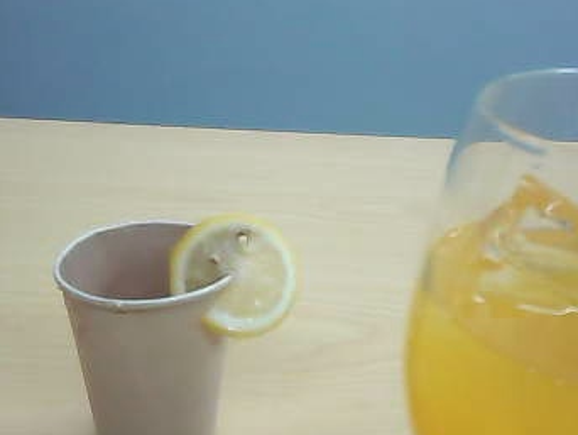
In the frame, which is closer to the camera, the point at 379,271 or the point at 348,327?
the point at 348,327

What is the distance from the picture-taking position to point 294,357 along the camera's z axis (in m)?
0.415

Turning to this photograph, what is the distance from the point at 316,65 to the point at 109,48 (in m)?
0.201

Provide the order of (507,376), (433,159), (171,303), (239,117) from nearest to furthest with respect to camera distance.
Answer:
(507,376) → (171,303) → (433,159) → (239,117)

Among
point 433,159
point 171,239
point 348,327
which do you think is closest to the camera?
point 171,239

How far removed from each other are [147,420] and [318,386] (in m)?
0.110

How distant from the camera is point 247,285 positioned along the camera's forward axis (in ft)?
0.987

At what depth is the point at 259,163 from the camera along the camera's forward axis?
698mm

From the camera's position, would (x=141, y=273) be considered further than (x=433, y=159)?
No

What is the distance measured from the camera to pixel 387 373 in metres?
0.405

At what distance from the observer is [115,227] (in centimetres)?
33.8

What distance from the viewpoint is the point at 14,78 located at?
0.769 metres

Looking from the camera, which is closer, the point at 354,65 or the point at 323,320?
the point at 323,320

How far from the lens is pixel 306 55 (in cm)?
74.4

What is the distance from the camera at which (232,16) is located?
731mm

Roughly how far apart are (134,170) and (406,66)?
27.7 centimetres

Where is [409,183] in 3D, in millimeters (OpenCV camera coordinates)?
(103, -29, 661)

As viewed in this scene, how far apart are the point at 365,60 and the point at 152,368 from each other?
20.04 inches

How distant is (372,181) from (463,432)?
1.729 ft

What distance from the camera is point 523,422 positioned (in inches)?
5.21

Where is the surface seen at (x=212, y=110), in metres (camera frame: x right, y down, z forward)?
(-0.077, -0.106, 0.773)

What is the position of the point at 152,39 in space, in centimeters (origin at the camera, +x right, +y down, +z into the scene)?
(-13.0, -16.9, 74.4)

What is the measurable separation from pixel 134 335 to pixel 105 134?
1.635 feet
